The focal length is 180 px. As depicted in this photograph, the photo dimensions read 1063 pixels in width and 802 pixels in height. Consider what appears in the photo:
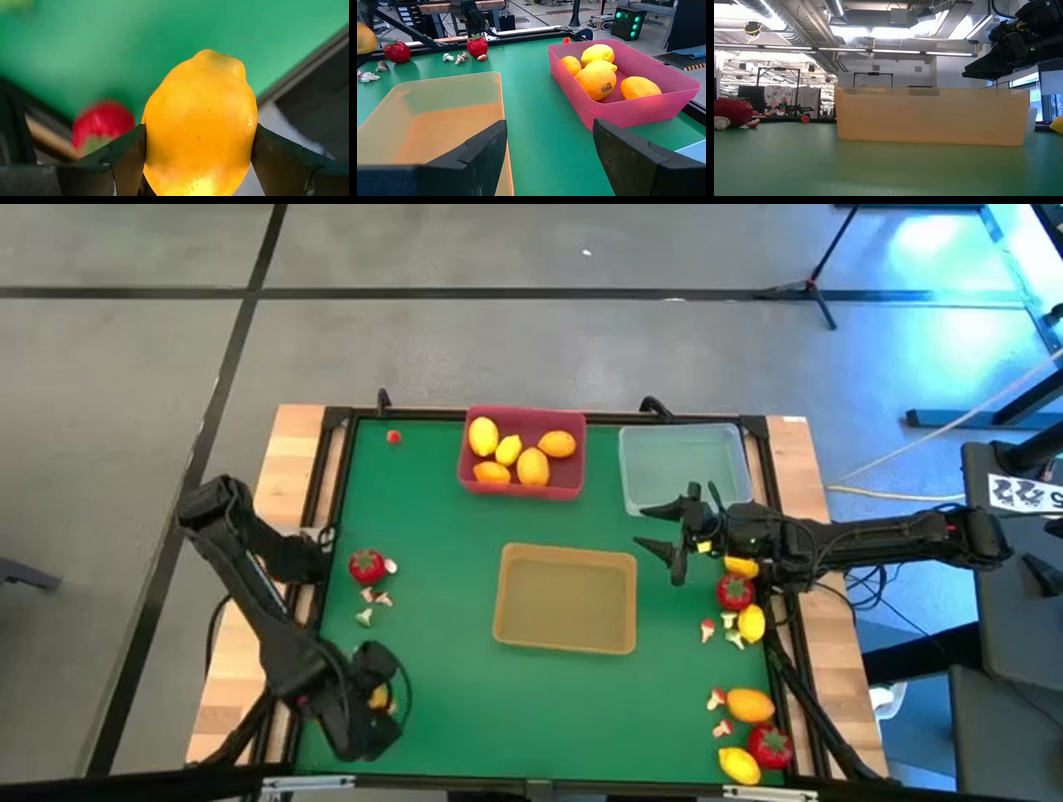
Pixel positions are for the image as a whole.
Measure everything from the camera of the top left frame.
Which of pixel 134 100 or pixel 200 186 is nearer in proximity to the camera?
pixel 200 186

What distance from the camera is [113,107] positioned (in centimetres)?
20.1

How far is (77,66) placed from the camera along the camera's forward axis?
20.7cm

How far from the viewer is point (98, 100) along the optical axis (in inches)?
8.99

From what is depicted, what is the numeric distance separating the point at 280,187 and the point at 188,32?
17.1 centimetres

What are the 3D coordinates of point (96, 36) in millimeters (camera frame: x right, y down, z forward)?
(-87, -70, 194)

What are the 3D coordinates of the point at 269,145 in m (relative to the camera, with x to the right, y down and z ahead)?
(0.039, 0.019, 0.073)

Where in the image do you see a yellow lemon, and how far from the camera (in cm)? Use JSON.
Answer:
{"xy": [199, 123], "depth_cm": 8.4}

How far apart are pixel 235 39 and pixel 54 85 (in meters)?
0.225

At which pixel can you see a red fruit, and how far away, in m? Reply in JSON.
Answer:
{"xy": [102, 127], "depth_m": 0.185}

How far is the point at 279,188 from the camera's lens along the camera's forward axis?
6.7 centimetres

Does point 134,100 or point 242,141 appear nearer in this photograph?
point 242,141

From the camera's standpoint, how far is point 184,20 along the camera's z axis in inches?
7.51

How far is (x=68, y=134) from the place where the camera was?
0.766 feet

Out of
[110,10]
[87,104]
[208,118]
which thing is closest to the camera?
[208,118]

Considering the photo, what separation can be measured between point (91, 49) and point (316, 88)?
291mm

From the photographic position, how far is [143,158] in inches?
3.72

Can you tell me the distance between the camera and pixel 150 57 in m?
0.207

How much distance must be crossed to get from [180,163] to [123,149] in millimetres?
32
